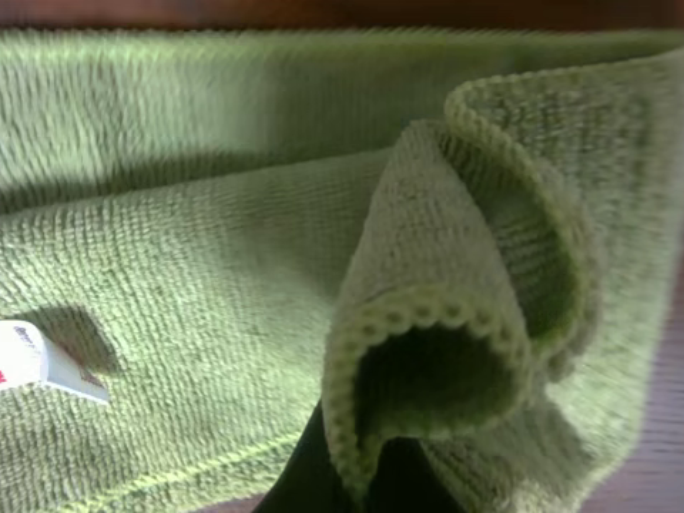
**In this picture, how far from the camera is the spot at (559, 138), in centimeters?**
12.1 centimeters

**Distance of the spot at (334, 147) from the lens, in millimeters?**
115 millimeters

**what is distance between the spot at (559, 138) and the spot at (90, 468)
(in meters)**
0.162 meters

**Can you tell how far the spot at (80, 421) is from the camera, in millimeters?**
130 millimeters

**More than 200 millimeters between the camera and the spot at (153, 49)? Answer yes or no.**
no

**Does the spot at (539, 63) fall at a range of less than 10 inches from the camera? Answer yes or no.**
yes

